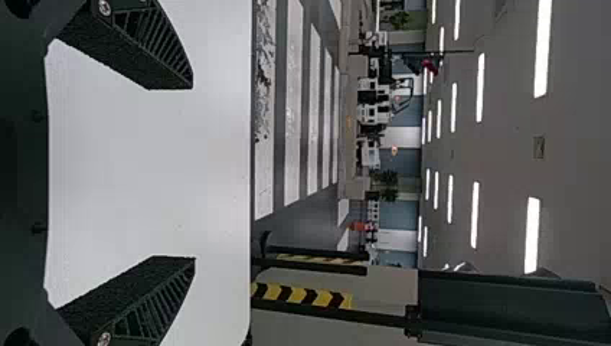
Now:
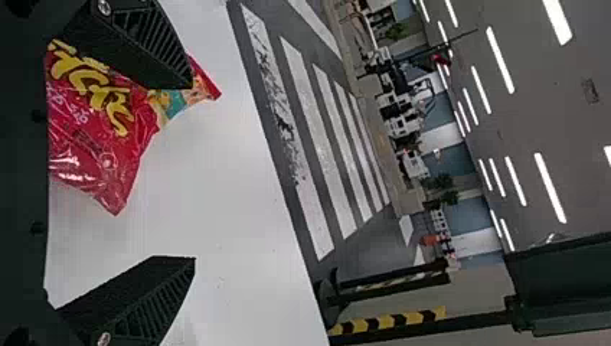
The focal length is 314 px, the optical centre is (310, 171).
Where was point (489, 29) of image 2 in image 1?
[482, 56]
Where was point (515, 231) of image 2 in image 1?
[432, 240]
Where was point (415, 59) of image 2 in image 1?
[408, 57]
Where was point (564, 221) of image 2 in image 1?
[474, 246]
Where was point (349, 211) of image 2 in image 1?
[297, 180]
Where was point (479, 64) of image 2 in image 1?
[461, 83]
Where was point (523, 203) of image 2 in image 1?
[449, 220]
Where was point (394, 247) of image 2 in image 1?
[326, 224]
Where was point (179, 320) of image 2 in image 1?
hidden
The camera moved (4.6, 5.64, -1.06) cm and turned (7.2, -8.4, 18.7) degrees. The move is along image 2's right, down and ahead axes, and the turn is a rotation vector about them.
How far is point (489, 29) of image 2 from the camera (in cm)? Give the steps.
In image 1: (482, 56)
Lens distortion: small
With the camera's turn undone = (482, 56) rotated by (-7.2, 8.4, -18.7) degrees = (493, 33)
Disparity in x = 493 − 489 = 4 px, too small to triangulate
Depth by eye ≈ 545.2 cm
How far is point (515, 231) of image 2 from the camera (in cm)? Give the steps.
In image 1: (432, 240)
Lens distortion: small
With the camera's turn undone = (432, 240) rotated by (-7.2, 8.4, -18.7) degrees = (517, 233)
Disparity in x = 517 − 515 = 2 px, too small to triangulate
Depth by eye ≈ 932.0 cm
